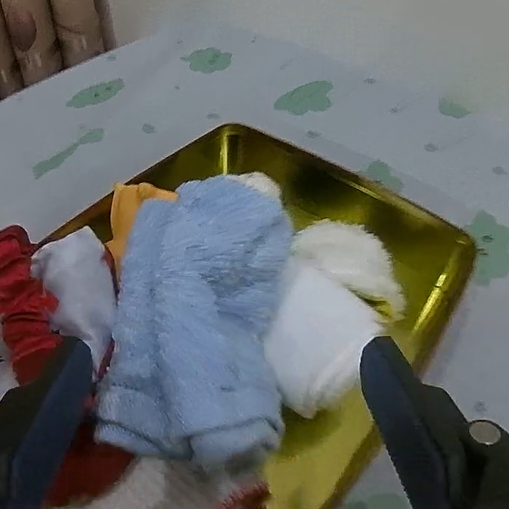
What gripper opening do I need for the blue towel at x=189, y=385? It measures about 0.057 m.
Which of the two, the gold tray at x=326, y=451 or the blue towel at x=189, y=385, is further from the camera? It's the gold tray.
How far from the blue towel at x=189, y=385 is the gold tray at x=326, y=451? About 0.089 m apart.
